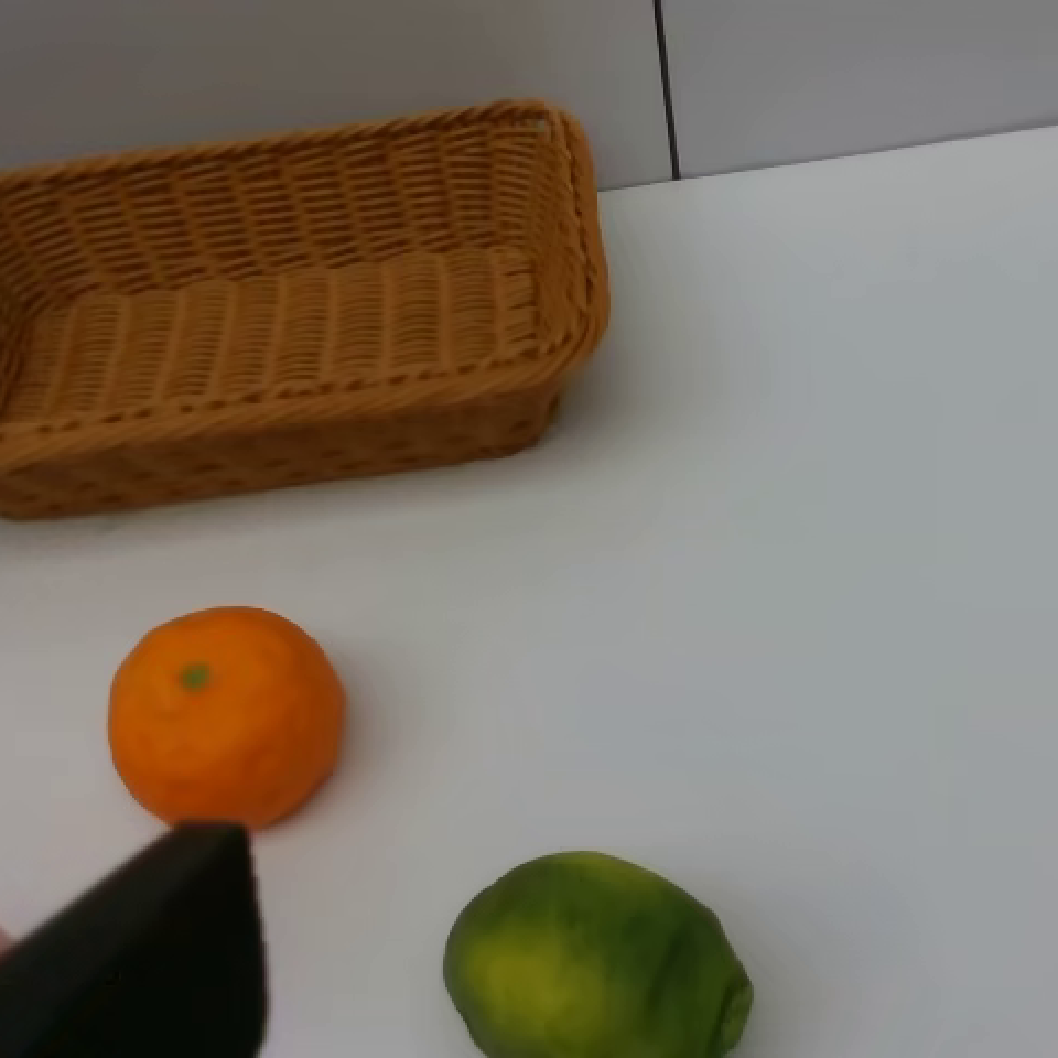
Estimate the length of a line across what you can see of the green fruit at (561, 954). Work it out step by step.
Real span ≈ 7.6 cm
Opposite edges: (446, 954), (735, 954)
Span in pixels = 735 - 446 = 289 px
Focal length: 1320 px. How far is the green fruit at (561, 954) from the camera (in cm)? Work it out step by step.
Depth = focal length × real span / span in pixels = 1320 × 7.6 / 289 = 34.7 cm
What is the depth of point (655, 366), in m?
0.58
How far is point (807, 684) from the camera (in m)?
0.45
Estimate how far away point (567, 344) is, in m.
0.49
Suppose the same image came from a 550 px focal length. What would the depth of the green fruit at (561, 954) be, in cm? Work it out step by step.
Depth = focal length × real span / span in pixels = 550 × 7.6 / 289 = 14.5 cm
